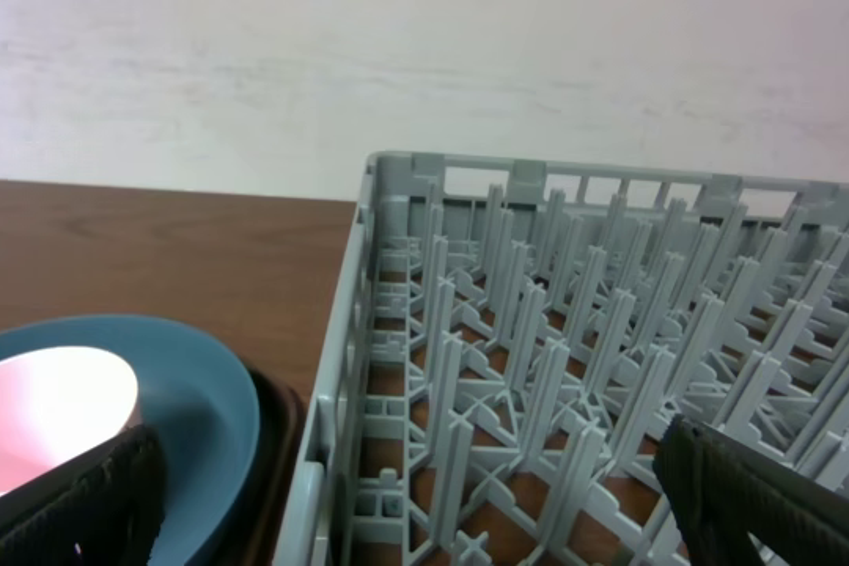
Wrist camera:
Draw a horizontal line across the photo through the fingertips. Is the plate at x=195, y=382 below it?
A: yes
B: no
B: no
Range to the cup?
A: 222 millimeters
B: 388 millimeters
A: 222 millimeters
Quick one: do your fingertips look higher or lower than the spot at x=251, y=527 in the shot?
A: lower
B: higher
B: higher
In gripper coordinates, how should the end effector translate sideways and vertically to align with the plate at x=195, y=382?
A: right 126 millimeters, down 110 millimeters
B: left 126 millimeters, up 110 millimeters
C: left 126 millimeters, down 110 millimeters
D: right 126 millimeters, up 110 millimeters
C: left 126 millimeters, down 110 millimeters
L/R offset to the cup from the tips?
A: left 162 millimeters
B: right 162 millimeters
A: left 162 millimeters
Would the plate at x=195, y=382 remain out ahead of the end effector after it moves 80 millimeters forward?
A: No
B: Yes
B: Yes
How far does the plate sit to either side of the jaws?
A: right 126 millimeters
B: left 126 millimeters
B: left 126 millimeters
